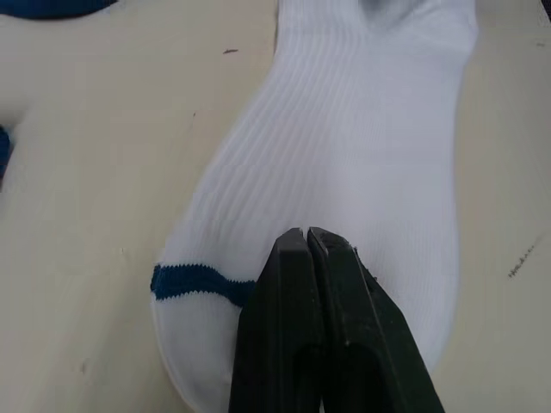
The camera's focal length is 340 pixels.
What's the distance to the spot at 43,373 from the camera position? Roughly is fine. Say it as you would aloud.
Four inches
how far away is the spot at 181,144 from the spot at 43,373
Roughly is fine. Say it as you would aloud.
Three inches
Find the distance between the spot at 458,339 and the camera. Roughly is fine. Say it as you would aloud.
Four inches
Report the depth value at the spot at 368,195. Roughly is fine. Say it as you would aloud.
Four inches
Tell me the distance from the viewpoint to the spot at 181,144. Roughly is fine. Say it as you would aloud.
Five inches
From where this photo was taken, how far away is the spot at 272,131? Roughly is fine. Say it as you would aloud.
Five inches
The spot at 275,127 — depth? Roughly is fine. Say it as you would aloud.
Five inches
